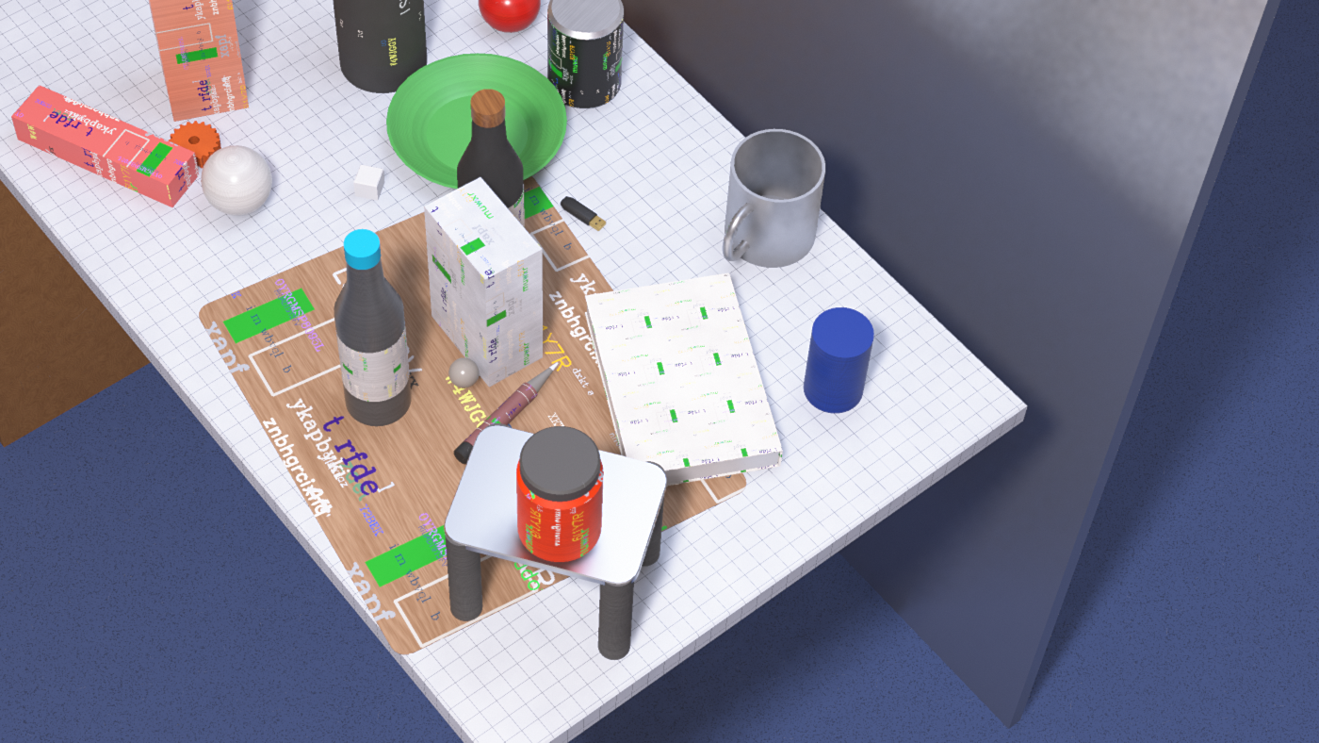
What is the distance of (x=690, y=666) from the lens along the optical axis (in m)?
2.962

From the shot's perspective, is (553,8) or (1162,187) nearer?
(1162,187)

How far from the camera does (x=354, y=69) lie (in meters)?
2.350

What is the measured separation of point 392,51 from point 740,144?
36.6 centimetres

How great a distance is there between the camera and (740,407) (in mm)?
2136

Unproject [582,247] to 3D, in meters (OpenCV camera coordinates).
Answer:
(-0.073, -0.118, 2.266)

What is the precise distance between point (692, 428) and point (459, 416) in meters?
0.213

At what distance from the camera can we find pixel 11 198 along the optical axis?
278.6 centimetres

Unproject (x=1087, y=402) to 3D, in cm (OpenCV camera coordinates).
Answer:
(43.1, 3.1, 239.0)

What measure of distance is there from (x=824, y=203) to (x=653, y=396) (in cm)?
55.3

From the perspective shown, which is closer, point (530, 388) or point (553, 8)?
point (530, 388)

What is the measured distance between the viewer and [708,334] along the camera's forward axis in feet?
7.154

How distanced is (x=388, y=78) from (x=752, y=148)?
382mm

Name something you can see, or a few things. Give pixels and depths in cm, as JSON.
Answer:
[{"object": "plate", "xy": [445, 119], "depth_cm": 234.6}, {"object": "box", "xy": [105, 145], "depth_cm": 227.0}]

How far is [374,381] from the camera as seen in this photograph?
6.833 feet

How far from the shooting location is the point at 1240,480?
3.150 metres

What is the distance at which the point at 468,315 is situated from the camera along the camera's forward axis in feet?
6.953
